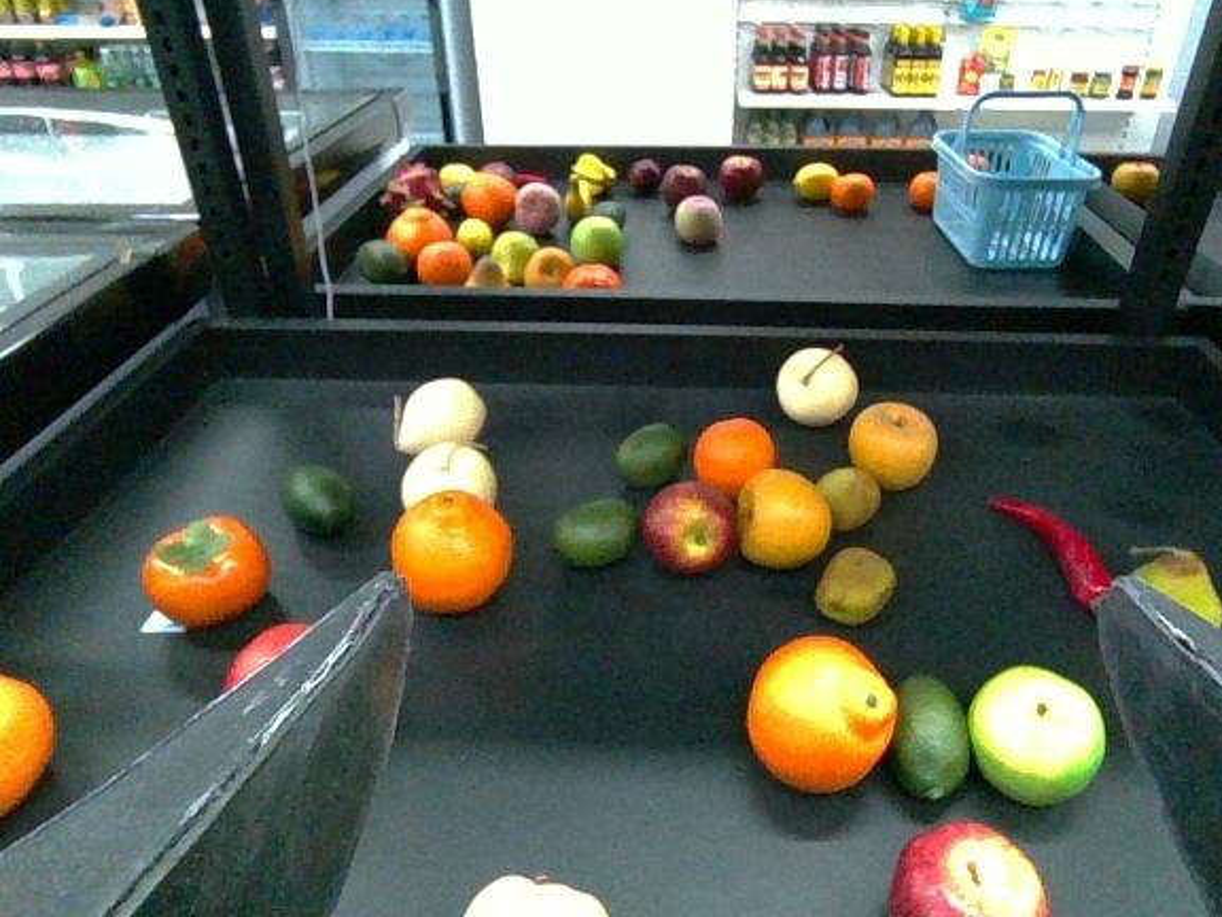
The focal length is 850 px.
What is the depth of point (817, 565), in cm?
72.6
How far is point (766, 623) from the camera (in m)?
0.671
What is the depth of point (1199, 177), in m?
0.910
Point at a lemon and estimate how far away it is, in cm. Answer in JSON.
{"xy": [813, 183], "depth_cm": 160.1}
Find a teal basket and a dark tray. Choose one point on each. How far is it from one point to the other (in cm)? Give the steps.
Teal basket: pixel (1015, 185), depth ≈ 126.3 cm
Dark tray: pixel (573, 746), depth ≈ 57.8 cm
Difference across the image ≈ 81.4 cm
Depth difference = 126.3 - 57.8 = 68.5 cm
Distance = √(difference across the image² + depth difference²) = √(81.4² + 68.5²) = 106.4 cm
